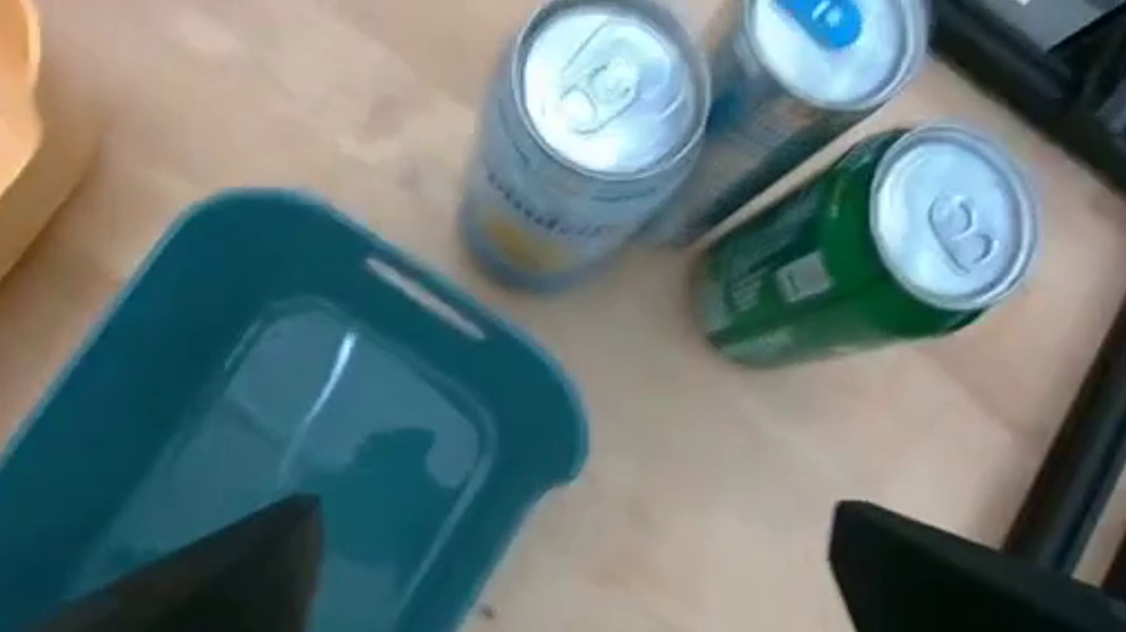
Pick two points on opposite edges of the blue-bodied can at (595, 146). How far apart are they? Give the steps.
Physical size ≈ 5.9 cm
Edges: (483, 109), (684, 176)
Apparent size = √((684 - 483)² + (176 - 109)²) = 212 px
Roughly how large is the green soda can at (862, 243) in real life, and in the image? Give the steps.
Physical size ≈ 11.8 cm
Edges: (699, 275), (1035, 210)
Apparent size = √((1035 - 699)² + (275 - 210)²) = 342 px
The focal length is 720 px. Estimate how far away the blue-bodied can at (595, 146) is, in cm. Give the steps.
Distance = focal length × physical size / apparent size = 720 × 5.9 / 212 = 20.0 cm
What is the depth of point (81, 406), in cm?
21.8
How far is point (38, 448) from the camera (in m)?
0.210
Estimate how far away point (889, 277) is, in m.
0.201
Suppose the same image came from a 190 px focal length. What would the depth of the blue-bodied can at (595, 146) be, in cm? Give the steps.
Distance = focal length × physical size / apparent size = 190 × 5.9 / 212 = 5.3 cm
